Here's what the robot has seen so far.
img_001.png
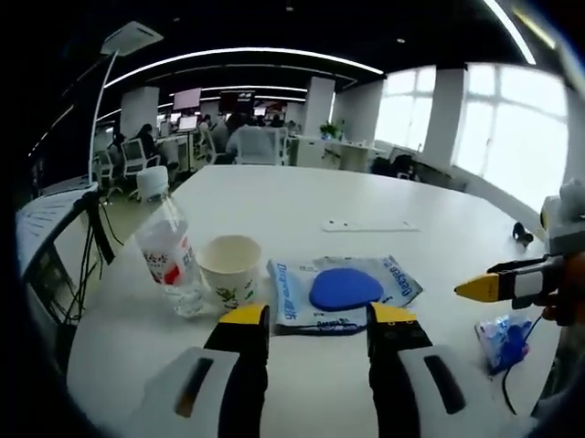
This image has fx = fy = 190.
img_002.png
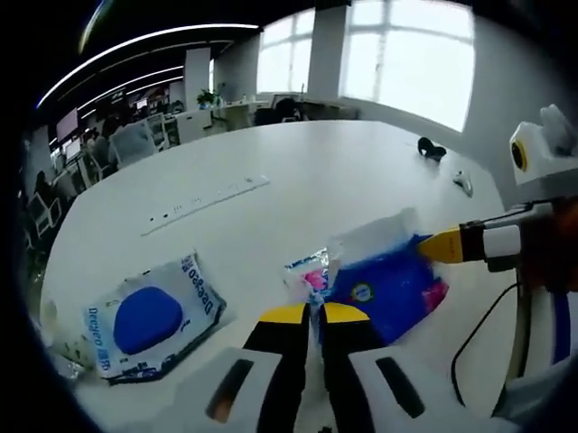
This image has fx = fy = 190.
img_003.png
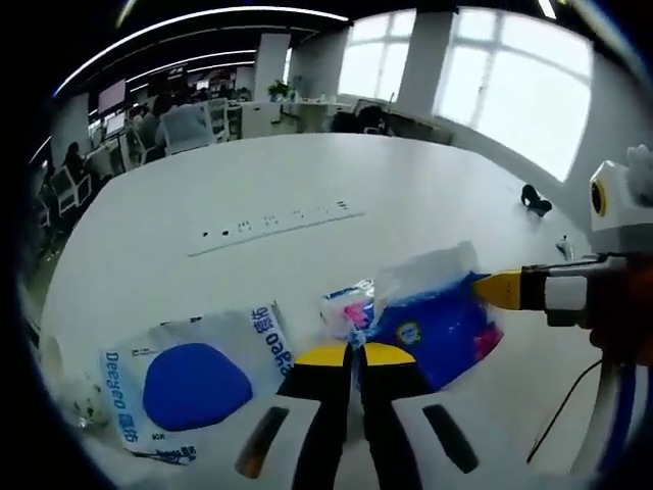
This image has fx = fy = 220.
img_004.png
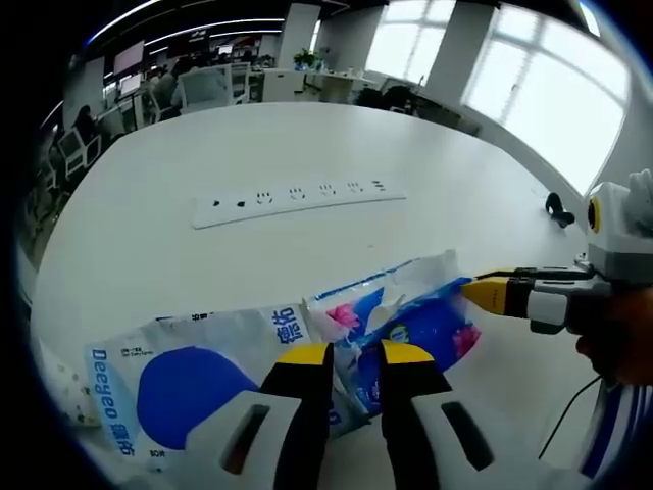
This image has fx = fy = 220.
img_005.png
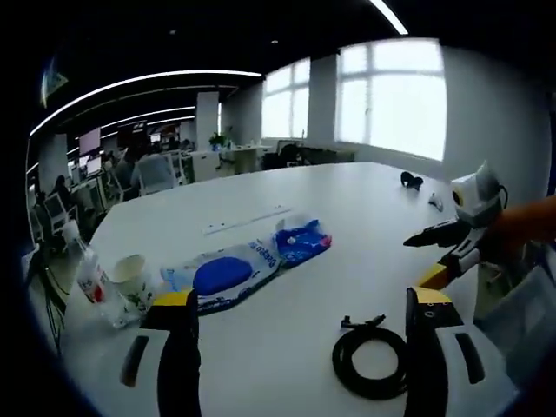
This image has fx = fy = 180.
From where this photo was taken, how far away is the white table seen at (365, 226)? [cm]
49.6
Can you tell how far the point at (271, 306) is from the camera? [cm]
25.1
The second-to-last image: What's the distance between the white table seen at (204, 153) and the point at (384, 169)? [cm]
33.1
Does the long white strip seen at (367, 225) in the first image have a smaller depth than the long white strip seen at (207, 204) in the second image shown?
No
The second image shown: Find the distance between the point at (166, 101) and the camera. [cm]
349.6
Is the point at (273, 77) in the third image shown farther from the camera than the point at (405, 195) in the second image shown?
Yes
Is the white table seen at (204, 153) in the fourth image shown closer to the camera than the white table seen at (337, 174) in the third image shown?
Yes
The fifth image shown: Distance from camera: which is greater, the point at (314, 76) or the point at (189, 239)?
point at (314, 76)
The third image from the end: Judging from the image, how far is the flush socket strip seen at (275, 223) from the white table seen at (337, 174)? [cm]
23.2
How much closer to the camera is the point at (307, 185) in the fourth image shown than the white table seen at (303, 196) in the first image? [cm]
30.7
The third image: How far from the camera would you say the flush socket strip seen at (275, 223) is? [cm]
30.9
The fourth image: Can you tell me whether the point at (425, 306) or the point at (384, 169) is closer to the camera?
point at (425, 306)
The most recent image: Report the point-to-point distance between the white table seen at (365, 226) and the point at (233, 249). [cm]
35.6
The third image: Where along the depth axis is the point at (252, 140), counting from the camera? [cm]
64.7
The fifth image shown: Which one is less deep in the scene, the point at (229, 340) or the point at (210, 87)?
point at (229, 340)
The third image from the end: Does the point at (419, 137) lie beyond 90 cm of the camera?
Yes
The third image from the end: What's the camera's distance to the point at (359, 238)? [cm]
31.0
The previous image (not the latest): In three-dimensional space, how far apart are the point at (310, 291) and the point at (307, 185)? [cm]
16.0
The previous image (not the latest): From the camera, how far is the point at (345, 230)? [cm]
24.0
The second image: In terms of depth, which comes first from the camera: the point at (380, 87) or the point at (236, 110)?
point at (380, 87)
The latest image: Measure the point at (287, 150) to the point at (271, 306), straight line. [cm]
260.8
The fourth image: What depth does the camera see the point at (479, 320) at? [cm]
19.9
